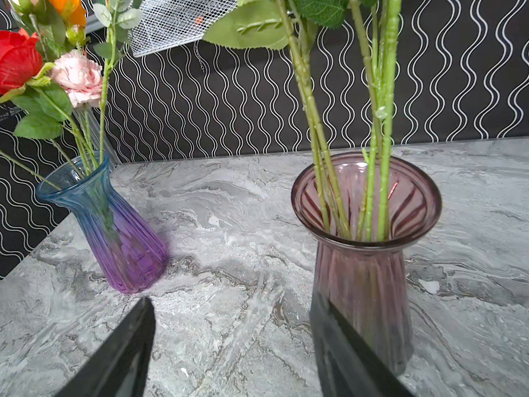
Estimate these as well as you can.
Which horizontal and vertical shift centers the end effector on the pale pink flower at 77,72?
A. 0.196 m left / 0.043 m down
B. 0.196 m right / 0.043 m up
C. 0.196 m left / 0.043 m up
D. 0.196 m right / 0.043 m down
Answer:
C
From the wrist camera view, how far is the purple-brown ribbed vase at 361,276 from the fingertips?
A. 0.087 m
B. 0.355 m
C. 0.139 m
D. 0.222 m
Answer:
C
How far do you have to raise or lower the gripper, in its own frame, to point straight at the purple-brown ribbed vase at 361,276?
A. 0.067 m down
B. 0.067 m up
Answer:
A
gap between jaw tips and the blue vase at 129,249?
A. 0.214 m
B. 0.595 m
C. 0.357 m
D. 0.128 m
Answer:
C
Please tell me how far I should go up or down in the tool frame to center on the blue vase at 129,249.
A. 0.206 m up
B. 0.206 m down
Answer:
B
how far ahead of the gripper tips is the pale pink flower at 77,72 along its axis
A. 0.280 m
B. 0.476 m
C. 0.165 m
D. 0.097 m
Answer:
A
